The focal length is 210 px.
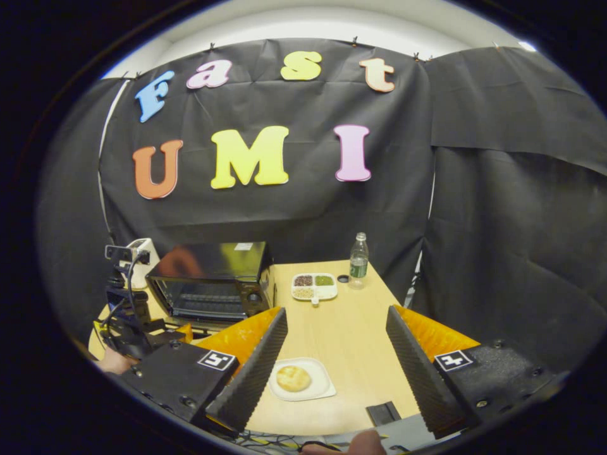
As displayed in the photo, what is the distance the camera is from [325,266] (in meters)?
0.807

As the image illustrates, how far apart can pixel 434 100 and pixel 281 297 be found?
55.53 inches

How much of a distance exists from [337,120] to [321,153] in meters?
0.220

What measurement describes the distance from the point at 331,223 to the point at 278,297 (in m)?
0.478

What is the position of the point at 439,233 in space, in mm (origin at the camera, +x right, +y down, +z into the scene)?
(692, 32, 873)

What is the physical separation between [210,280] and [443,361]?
0.483 metres

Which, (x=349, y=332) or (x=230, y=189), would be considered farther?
(x=230, y=189)

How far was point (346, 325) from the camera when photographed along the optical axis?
0.499 m

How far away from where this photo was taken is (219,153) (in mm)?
828

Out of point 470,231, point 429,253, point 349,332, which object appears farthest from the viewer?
point 429,253

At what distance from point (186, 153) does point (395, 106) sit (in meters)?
1.074

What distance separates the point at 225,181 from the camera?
869 mm

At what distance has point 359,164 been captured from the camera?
34.49 inches

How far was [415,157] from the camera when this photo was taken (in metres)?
0.891

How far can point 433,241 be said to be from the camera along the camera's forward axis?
2.992 feet

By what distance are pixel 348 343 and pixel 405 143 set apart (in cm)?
104.5

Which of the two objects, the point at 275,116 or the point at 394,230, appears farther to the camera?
the point at 394,230

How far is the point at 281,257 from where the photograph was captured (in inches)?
37.90

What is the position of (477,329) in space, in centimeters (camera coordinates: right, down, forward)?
(77.6, 54.4, 54.8)

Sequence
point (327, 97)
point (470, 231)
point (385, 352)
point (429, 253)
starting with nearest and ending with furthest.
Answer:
point (385, 352) < point (470, 231) < point (327, 97) < point (429, 253)

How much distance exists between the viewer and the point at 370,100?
0.812 m

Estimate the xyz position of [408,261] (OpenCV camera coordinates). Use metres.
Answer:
(0.603, 0.224, 1.048)
